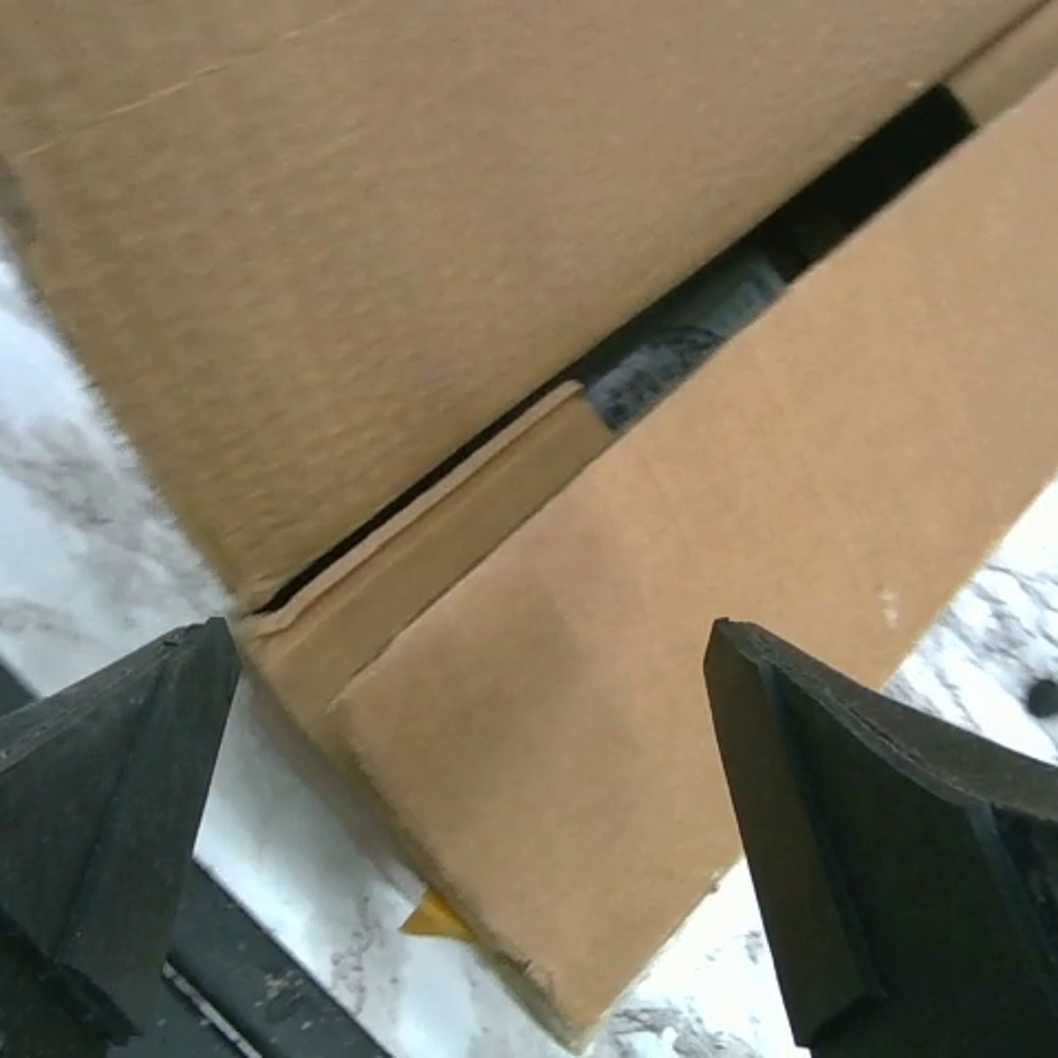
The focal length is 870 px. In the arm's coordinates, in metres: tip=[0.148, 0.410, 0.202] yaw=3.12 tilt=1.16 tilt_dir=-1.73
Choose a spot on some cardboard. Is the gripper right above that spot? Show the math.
Cardboard: at (558, 682)
Where the gripper would land: (437, 664)
Offset right in the picture ≈ 0.029 m
Offset up in the picture ≈ -0.001 m
Picture right, in the arm's axes = (cos(yaw), sin(yaw)) = (cos(3.12), sin(3.12)) = (-1.000, 0.022)
Picture up, in the arm's axes = (-sin(yaw), cos(yaw)) = (-0.022, -1.000)
Move = offset right × picture right + offset up × picture up = 0.029 × (-1.000, 0.022) + (-0.001) × (-0.022, -1.000) = (-0.029, 0.002) m
Goal = tip + move = (0.148, 0.410) + (-0.029, 0.002) = (0.119, 0.412) m
Distance to move = √((-0.029)² + 0.002²) = 0.029 m
Lined up (within 0.02 m)? 0.029 ≥ 0.02, so no
